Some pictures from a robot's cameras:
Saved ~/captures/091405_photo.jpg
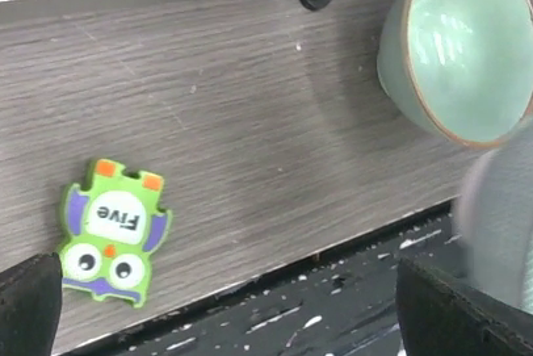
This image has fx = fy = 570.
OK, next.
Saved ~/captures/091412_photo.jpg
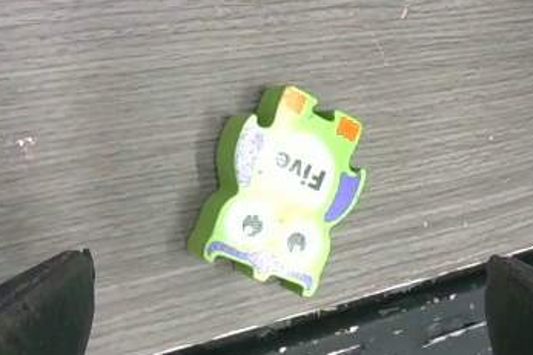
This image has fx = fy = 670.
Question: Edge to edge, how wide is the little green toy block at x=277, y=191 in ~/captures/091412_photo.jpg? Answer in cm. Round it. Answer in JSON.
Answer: {"value_cm": 5}

